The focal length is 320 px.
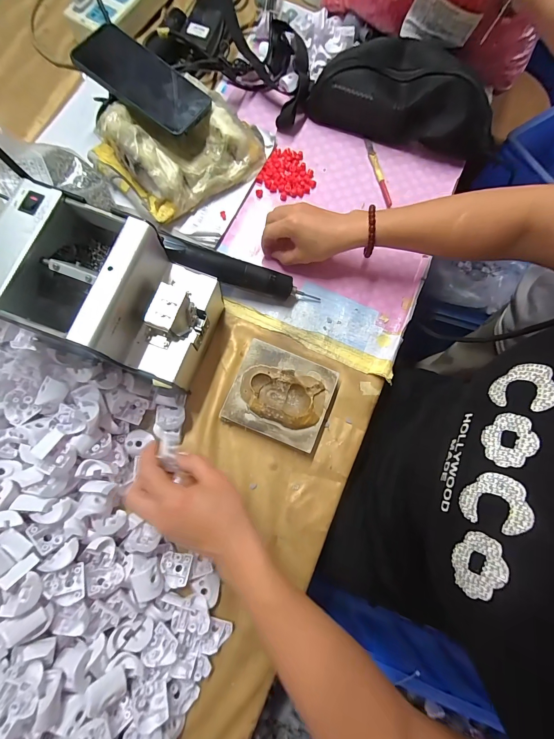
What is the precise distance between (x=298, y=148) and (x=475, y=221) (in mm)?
302

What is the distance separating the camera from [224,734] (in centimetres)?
33.4

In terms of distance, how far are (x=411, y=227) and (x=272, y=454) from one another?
0.310m

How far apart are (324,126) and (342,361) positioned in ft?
1.270

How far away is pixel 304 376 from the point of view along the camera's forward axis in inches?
15.26

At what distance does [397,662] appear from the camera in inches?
20.12

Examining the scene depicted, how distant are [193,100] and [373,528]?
0.626 m

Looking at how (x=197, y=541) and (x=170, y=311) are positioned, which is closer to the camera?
(x=197, y=541)

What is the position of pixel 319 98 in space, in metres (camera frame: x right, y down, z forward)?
(0.063, -0.402, 0.474)

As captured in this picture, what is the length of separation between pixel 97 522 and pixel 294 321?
316mm

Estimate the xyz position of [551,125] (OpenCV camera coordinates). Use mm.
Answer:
(644, -573, 749)

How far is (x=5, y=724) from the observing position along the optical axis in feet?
0.823

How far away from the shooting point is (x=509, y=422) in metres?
0.203

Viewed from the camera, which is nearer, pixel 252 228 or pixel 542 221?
pixel 542 221

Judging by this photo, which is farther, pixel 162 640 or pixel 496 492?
pixel 162 640

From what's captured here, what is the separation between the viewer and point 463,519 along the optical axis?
0.655ft

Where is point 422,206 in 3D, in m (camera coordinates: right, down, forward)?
(0.168, -0.188, 0.367)

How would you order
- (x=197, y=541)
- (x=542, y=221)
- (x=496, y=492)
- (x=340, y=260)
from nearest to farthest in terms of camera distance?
(x=496, y=492), (x=197, y=541), (x=542, y=221), (x=340, y=260)

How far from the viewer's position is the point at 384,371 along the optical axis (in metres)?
0.411

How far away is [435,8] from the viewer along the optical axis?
1.431ft

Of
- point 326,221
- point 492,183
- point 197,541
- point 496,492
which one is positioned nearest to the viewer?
point 496,492

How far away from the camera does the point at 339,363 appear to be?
416mm

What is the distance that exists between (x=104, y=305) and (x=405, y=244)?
0.335 m
